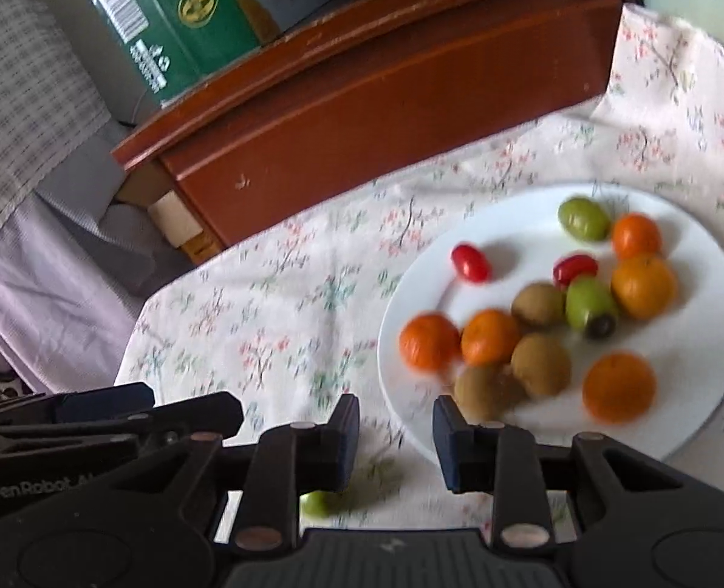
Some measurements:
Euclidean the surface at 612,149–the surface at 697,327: 7in
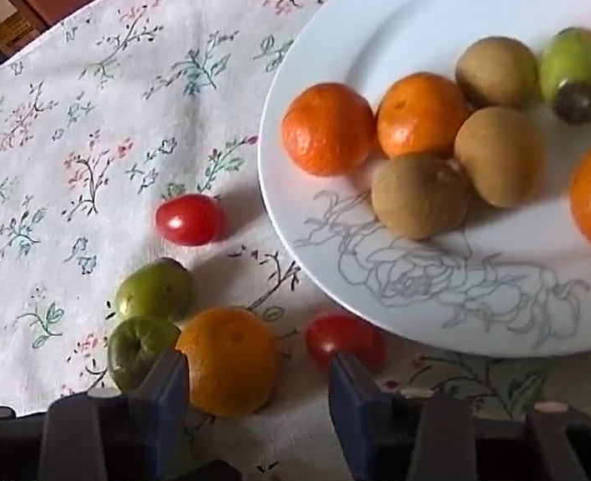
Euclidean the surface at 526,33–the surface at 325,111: 4in
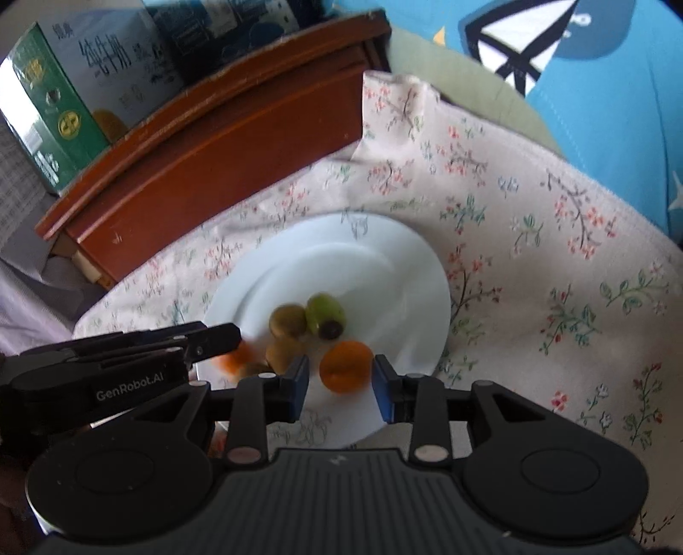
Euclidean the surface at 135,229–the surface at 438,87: 15in
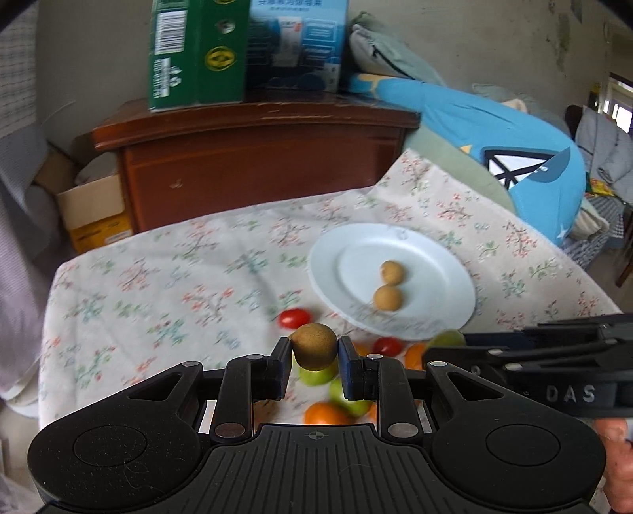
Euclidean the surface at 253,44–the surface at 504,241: 23in
